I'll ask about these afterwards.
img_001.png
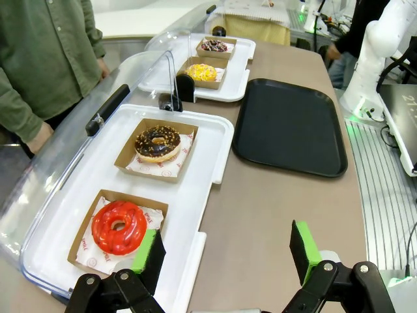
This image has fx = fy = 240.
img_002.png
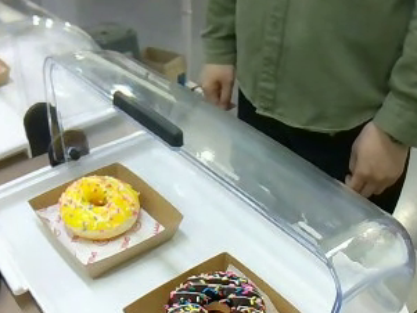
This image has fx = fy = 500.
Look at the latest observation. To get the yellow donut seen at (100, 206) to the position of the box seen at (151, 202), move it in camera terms 58 millimeters to the right, 6 millimeters up and 22 millimeters forward.
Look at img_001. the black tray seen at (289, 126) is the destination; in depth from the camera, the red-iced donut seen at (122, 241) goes farther
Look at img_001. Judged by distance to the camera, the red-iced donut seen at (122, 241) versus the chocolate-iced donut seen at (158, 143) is closer.
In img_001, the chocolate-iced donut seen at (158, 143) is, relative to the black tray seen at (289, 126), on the left.
